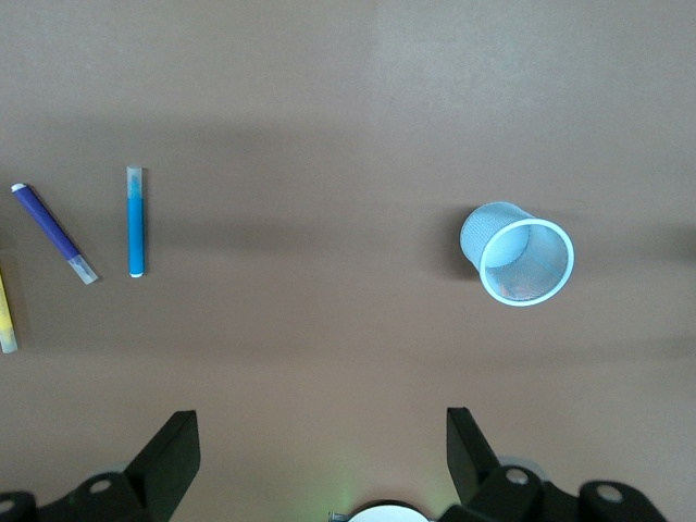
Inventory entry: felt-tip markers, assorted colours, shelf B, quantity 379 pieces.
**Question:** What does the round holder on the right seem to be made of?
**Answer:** It seems to be made of metal mesh with a light blue finish.

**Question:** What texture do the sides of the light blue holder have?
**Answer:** A fine mesh

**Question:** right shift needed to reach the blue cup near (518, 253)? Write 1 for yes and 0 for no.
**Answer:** 1

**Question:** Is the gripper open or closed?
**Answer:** The gripper is open, with its two black fingers spread wide apart.

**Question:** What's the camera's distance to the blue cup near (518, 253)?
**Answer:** 495 mm

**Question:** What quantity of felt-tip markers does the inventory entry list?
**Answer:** 379 pieces

